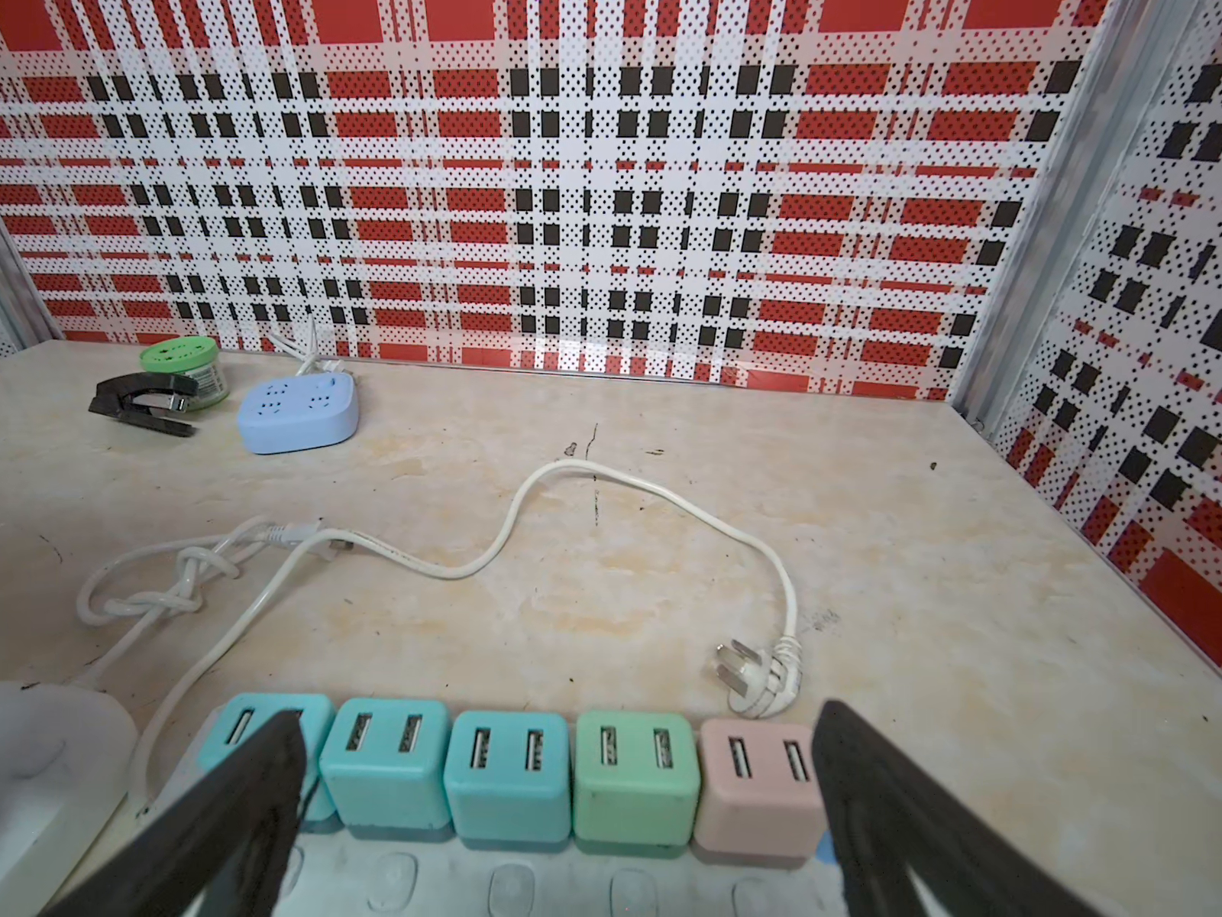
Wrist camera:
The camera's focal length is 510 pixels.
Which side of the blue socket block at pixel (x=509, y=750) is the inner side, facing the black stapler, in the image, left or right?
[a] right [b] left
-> b
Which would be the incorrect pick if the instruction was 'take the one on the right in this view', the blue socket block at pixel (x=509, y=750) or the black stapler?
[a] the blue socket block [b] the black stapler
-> b
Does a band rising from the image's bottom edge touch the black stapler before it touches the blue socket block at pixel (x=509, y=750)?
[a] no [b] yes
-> a
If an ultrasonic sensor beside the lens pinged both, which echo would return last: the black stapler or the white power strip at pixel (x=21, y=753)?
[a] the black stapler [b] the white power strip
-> a
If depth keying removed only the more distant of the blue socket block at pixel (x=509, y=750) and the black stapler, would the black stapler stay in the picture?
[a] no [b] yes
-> a
